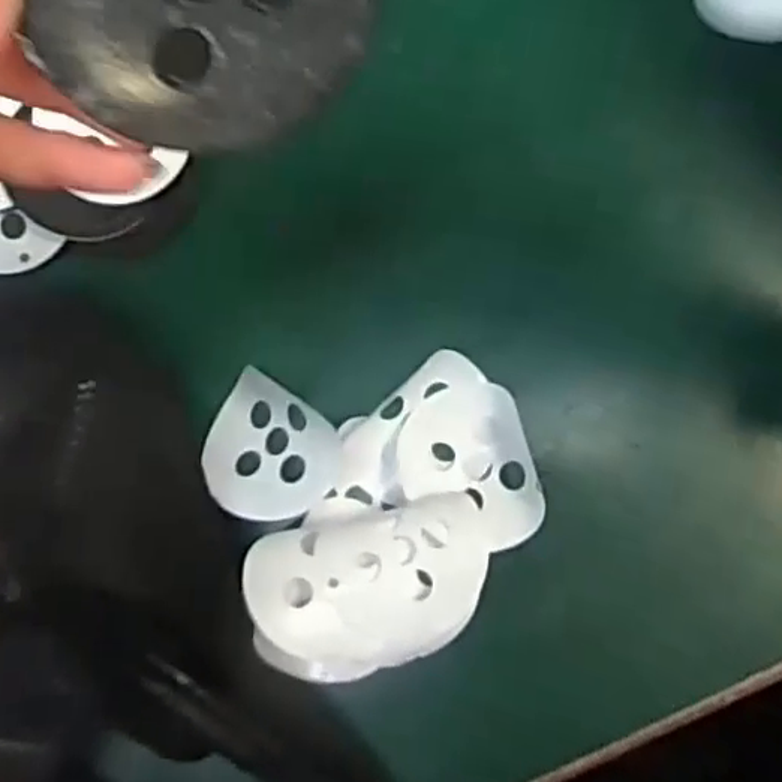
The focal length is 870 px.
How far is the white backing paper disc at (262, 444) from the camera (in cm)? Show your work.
Endpoints: (215, 416), (328, 492)
Actual size ~ 5.0 cm
Apparent size = sqrt((328 - 215)**2 + (492 - 416)**2) = 136 px
Distance = focal length * actual size / apparent size = 870 * 5.0 / 136 = 32.0 cm
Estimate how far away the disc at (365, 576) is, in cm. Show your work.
Endpoints: (248, 613), (489, 557)
Actual size ~ 8.8 cm
Apparent size = sqrt((489 - 248)**2 + (613 - 557)**2) = 247 px
Distance = focal length * actual size / apparent size = 870 * 8.8 / 247 = 31.0 cm
